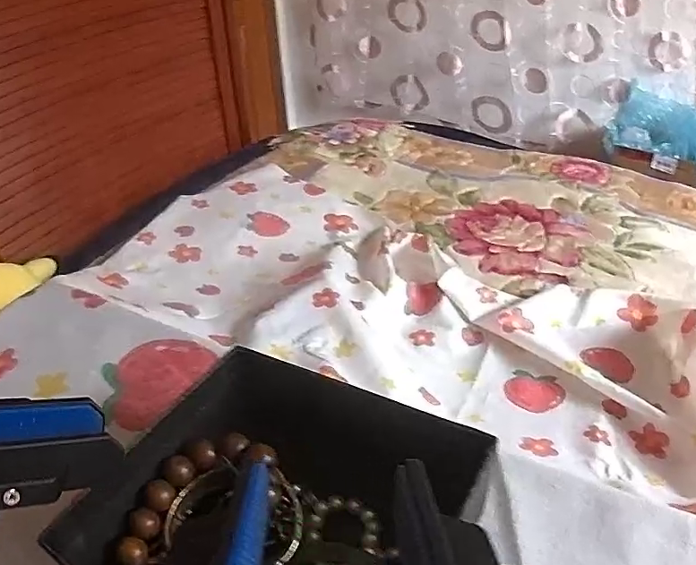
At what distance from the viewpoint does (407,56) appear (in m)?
1.98

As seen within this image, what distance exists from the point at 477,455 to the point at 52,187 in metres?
0.97

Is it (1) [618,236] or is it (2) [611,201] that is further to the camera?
(2) [611,201]

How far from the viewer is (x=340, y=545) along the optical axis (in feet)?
0.66

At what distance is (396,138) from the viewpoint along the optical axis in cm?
134.1

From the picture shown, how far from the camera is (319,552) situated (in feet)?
0.67

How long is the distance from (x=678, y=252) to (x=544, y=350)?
456mm

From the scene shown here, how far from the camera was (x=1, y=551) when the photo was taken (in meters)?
0.22

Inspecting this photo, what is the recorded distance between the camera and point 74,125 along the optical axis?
927 mm

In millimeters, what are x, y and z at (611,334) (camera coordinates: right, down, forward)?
(380, 67, 731)

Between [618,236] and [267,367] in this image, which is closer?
[267,367]

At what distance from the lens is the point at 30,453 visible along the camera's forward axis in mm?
128

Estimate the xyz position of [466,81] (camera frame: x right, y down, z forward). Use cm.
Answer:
(43.5, -74.6, 191.8)

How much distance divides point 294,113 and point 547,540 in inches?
91.09

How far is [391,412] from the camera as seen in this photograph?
21.2 cm

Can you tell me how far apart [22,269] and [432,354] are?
57.2cm

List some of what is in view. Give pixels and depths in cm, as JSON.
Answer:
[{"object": "floral quilt", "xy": [514, 231], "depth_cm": 100.6}]

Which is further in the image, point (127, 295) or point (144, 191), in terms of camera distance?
point (144, 191)
